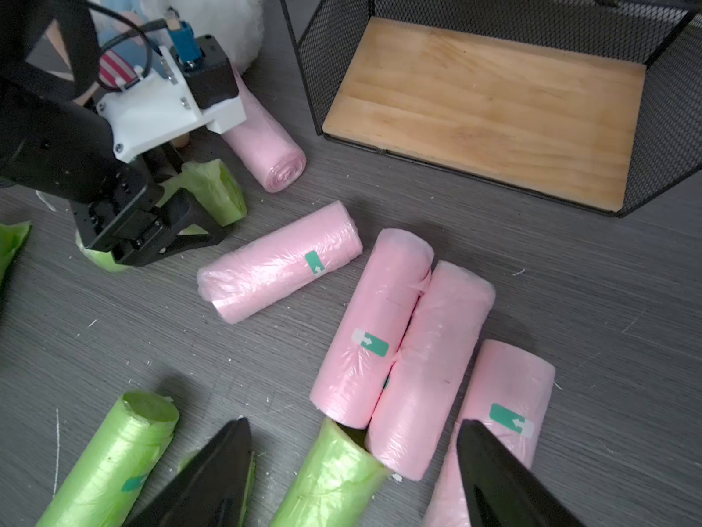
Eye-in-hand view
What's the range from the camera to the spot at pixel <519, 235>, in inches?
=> 10.3 inches, roughly.
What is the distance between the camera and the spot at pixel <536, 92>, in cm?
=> Depth: 28.3 centimeters.
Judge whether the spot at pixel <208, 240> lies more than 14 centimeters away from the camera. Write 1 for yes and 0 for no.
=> 1
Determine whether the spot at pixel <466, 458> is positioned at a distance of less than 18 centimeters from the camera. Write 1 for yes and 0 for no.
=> 1
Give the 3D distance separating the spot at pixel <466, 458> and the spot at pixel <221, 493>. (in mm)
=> Estimated: 74 millimeters.
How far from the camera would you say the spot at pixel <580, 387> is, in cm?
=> Roughly 22.3 centimeters.
